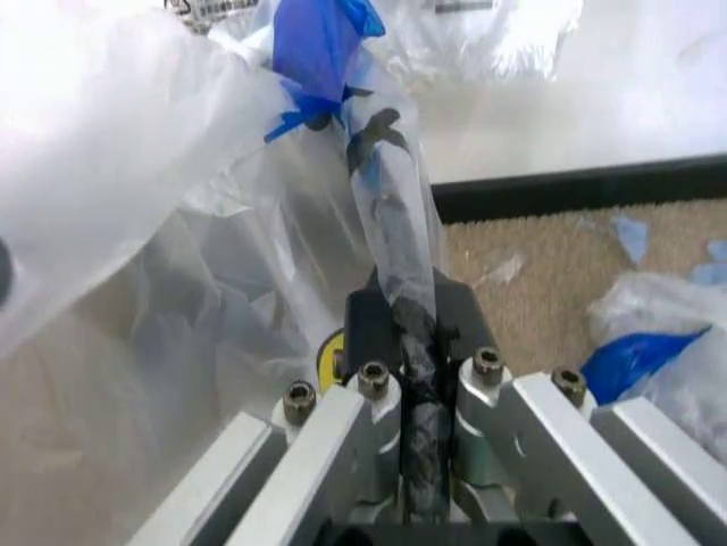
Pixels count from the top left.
Input: What's the distance to the surface at (534, 88) from the camera position, in centimetres?
Output: 36.4 centimeters.
Input: Please compute the straight-line distance between the surface at (625, 42) and the surface at (543, 126). (Unit: centimetres)
Output: 8.5 centimeters.
Input: Checking: how far is the surface at (551, 102) from my camera right now, in centimetres?
Output: 37.4 centimeters.
Input: What's the 3D distance the surface at (551, 102) to the surface at (534, 88), in centimetres?
Output: 2.5 centimeters.
Input: the depth at the surface at (652, 64), in centimetres?
Output: 35.1 centimeters.
